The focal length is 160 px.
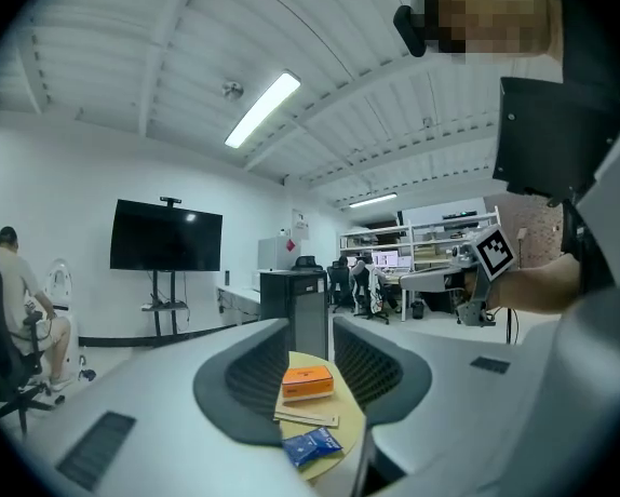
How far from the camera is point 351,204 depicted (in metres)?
5.724

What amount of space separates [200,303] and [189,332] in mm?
590

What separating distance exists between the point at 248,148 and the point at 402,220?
243.98 inches

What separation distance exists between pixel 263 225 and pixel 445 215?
6.570 metres

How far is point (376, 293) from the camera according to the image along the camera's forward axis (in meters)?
3.550

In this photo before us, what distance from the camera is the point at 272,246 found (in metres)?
3.472

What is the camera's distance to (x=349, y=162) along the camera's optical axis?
4.013m

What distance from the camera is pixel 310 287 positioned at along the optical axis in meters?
1.558

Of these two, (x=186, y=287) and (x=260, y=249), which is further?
(x=260, y=249)

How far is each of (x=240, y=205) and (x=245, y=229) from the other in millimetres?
587

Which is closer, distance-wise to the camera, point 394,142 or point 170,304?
point 170,304

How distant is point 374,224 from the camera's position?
722.5 centimetres

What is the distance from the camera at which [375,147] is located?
331.3 centimetres

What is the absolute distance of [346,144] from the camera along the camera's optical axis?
10.713 feet

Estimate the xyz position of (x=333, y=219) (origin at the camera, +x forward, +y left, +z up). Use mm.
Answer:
(6379, -937, 1151)

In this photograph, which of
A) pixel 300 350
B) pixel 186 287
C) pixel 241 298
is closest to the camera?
pixel 300 350

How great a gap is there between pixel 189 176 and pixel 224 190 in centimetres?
81.5

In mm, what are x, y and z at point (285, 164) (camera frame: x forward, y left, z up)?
(4102, 684, 2314)

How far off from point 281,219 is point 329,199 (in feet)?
9.218

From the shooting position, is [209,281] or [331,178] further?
[331,178]

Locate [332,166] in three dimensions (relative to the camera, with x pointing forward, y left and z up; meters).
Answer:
(4.301, -0.641, 2.360)

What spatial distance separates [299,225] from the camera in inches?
189.42

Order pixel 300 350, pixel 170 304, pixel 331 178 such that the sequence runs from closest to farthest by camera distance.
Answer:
pixel 300 350
pixel 170 304
pixel 331 178
